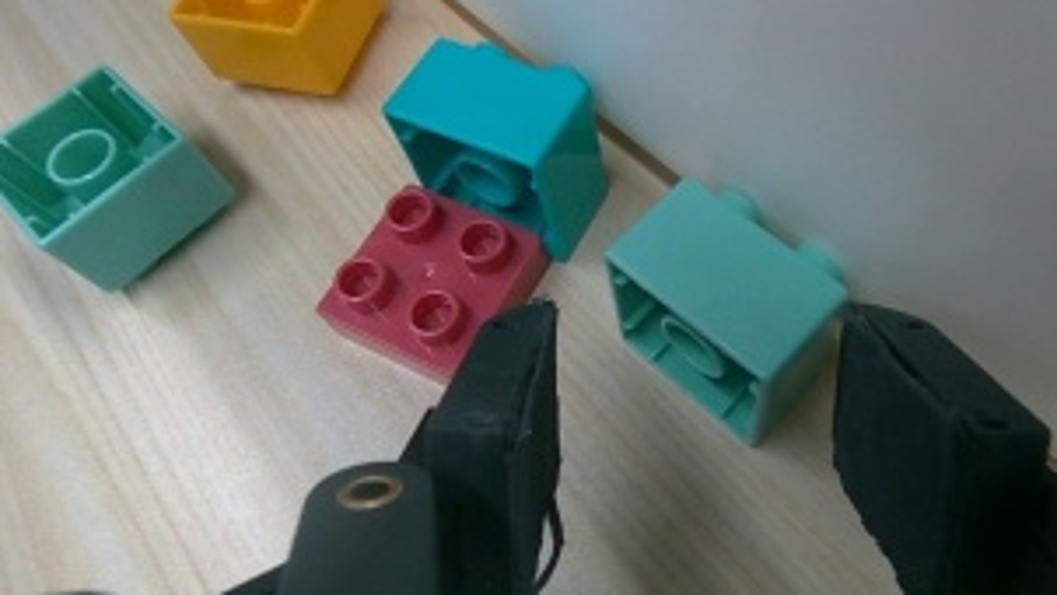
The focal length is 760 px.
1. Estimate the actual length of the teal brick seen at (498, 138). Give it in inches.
1.7 in
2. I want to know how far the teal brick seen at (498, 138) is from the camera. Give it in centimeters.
12.6 cm
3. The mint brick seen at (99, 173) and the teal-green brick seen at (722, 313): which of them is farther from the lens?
the mint brick
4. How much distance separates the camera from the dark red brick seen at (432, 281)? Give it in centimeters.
14.0 cm
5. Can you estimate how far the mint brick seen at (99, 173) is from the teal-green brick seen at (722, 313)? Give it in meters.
0.122 m
